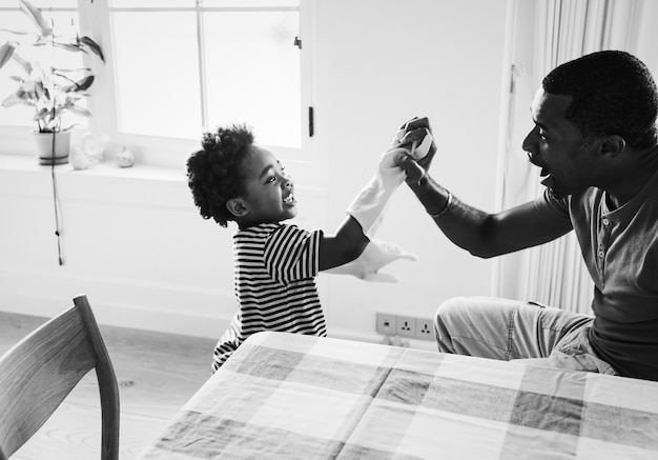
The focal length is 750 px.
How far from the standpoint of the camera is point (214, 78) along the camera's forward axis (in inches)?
112

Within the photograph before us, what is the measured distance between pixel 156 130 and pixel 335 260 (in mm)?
1569

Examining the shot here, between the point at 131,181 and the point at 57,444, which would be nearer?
the point at 57,444

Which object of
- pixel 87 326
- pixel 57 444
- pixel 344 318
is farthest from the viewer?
pixel 344 318

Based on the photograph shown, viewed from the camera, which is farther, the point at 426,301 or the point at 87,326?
the point at 426,301

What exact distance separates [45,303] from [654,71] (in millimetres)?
2479

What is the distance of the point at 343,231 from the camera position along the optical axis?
1.66 metres

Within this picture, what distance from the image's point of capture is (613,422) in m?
1.11

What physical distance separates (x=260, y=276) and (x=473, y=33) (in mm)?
1142

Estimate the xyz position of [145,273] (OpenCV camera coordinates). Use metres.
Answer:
(-0.73, 0.17, 3.00)

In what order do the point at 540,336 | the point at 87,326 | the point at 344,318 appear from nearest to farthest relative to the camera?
1. the point at 87,326
2. the point at 540,336
3. the point at 344,318

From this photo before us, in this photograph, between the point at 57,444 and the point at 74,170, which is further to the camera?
the point at 74,170

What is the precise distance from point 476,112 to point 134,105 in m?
1.39

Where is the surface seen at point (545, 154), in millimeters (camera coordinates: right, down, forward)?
(456, -160, 1590)

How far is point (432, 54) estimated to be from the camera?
241 cm

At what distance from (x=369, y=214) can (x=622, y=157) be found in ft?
1.75

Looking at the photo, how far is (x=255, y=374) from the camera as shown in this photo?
50.2 inches

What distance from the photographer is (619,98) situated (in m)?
1.46

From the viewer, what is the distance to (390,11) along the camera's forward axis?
2416 millimetres

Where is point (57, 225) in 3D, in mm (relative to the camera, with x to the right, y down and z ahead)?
(-1092, -17, 3027)

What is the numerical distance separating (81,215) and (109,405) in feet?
5.91

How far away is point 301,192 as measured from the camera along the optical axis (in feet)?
8.82

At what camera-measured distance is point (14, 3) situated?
3.10 meters
